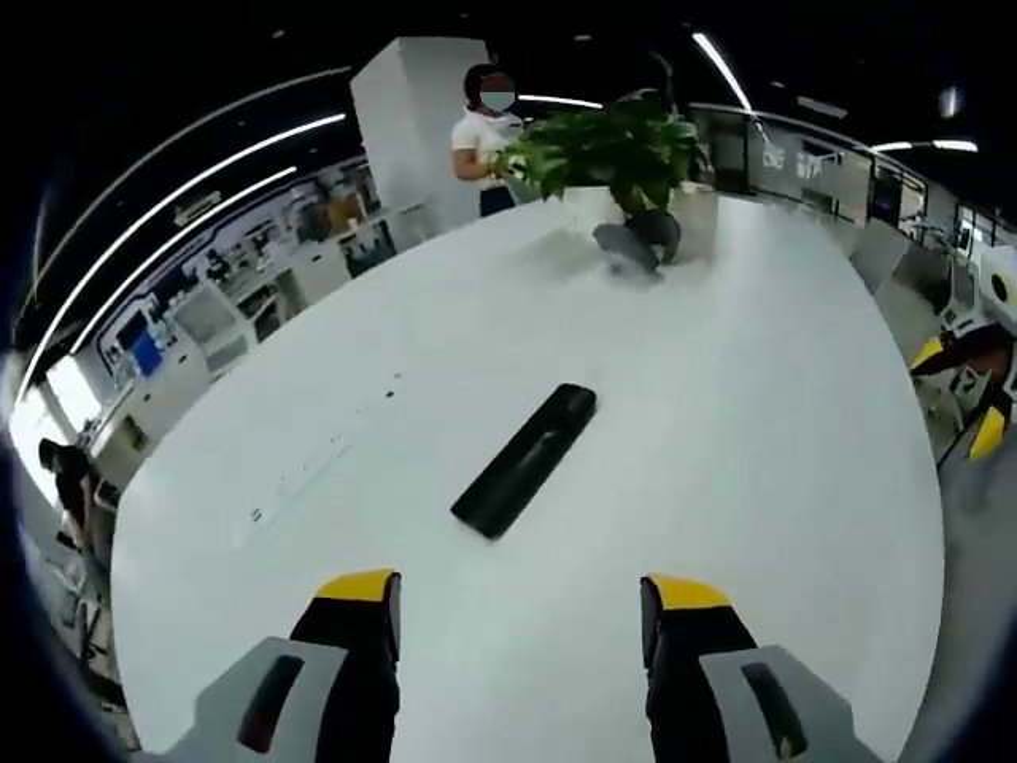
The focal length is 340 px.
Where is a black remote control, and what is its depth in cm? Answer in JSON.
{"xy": [525, 458], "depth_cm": 24.7}
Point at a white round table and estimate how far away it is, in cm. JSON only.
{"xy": [763, 398], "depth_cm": 25.6}
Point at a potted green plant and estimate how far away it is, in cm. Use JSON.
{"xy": [620, 151], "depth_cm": 40.3}
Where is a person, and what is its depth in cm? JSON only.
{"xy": [485, 135], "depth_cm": 100.4}
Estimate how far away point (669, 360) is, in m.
0.314
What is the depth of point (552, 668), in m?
0.145
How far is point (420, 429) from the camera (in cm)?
30.1
